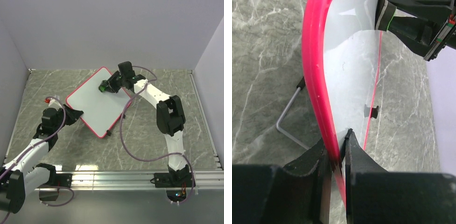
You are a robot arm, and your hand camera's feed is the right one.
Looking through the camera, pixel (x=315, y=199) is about 66 mm away.
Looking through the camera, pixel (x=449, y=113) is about 760 mm away.
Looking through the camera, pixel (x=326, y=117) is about 92 mm away.
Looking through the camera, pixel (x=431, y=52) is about 262 mm away.
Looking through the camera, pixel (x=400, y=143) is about 509 mm away.
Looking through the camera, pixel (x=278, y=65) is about 272 mm away.
